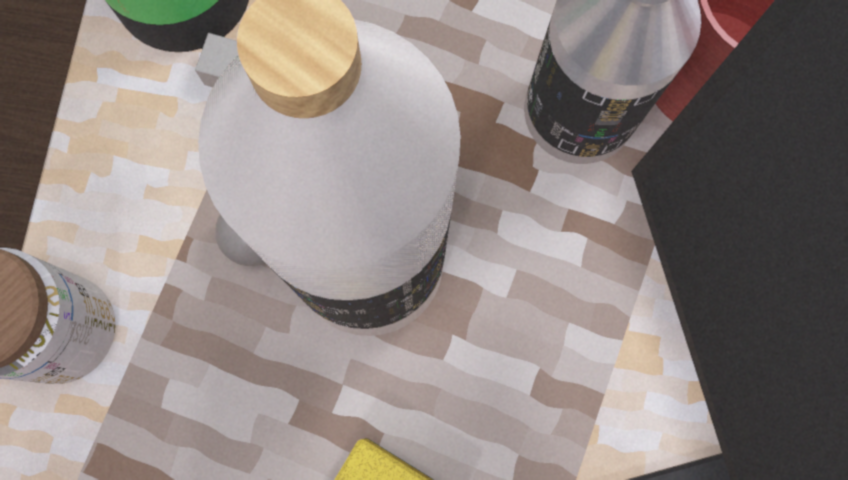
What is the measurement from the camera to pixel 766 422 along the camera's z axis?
1.052ft

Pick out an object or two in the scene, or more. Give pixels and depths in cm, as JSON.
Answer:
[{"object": "bottle", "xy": [335, 161], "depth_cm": 25.0}]

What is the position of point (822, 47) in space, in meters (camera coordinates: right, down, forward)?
(0.101, -0.049, 0.222)

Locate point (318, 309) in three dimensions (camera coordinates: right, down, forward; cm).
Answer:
(-5.1, 3.4, 42.8)

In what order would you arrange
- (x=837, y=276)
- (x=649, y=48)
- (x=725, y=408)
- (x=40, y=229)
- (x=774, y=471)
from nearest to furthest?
(x=837, y=276)
(x=774, y=471)
(x=725, y=408)
(x=649, y=48)
(x=40, y=229)

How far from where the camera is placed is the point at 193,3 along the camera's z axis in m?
0.500

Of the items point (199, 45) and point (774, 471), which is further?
point (199, 45)

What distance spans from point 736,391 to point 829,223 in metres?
0.120

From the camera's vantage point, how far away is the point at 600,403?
507mm

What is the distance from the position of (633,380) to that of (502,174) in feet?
0.473

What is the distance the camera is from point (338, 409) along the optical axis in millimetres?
506

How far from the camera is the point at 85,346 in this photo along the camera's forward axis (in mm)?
473

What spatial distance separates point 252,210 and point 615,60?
0.667 ft

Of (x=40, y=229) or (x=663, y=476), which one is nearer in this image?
(x=663, y=476)

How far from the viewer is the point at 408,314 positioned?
0.471 m

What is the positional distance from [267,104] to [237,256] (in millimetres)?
274

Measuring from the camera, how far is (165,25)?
1.688 feet

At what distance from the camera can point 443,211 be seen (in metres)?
0.307
